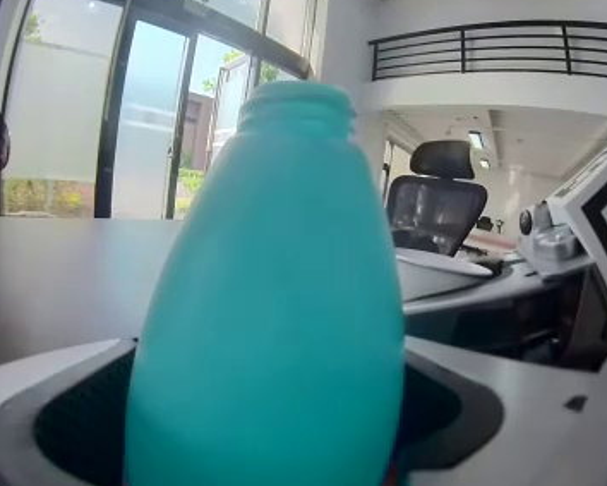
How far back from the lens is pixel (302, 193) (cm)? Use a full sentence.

Pixel (302, 193) appears at a camera distance of 7.1 cm.

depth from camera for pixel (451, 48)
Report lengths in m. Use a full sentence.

Measured from the camera, pixel (451, 48) is 3.010 m away.

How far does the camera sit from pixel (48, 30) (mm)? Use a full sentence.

Pixel (48, 30) is at a depth of 1061 mm.

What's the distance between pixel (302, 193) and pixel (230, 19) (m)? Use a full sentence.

As the crow flies, pixel (302, 193) to pixel (230, 19) is 3.321 m.

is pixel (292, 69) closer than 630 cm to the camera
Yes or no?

Yes.

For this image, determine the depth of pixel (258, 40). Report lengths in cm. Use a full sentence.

Pixel (258, 40) appears at a camera distance of 250.9 cm.

